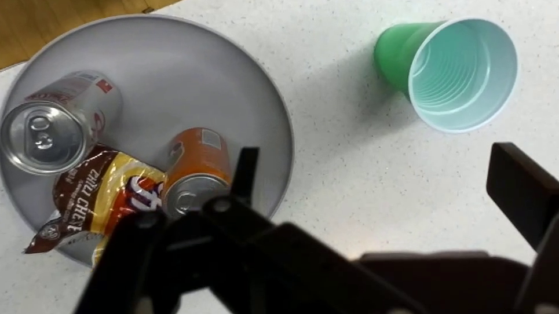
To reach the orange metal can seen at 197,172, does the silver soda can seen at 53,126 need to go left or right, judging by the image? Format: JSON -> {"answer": "right"}
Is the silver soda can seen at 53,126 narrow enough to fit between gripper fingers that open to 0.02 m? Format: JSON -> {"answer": false}
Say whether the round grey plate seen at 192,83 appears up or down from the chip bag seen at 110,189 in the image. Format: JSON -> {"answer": "up"}
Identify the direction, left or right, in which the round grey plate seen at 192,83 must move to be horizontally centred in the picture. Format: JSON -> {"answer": "right"}
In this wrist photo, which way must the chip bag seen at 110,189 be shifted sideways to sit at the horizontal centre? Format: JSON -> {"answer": "right"}
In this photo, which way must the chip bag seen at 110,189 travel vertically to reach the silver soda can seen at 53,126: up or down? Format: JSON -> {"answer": "up"}
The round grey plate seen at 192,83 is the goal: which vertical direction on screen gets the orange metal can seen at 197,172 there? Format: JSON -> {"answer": "up"}
